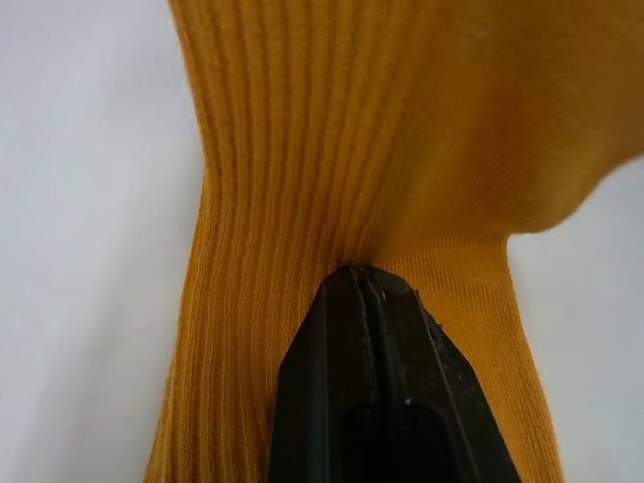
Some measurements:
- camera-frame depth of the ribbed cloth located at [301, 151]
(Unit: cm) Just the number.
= 7.5
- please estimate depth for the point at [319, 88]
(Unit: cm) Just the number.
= 6.5
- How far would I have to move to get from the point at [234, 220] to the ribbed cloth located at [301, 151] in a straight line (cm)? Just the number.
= 2.4
